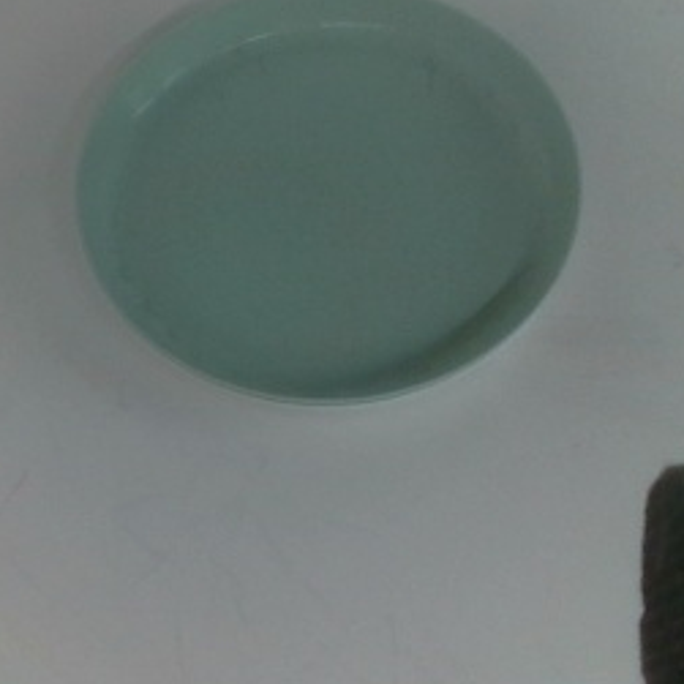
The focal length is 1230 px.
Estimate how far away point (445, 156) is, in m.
0.488
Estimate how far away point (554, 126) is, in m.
0.476
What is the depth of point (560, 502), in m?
0.415
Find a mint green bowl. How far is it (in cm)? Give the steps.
Location: (331, 162)
Edge pixels: (80, 193), (576, 193)
Apparent size = 576 - 80 = 496 px
True size ≈ 18.7 cm
Distance = focal length × true size / apparent size = 1230 × 18.7 / 496 = 46.4 cm
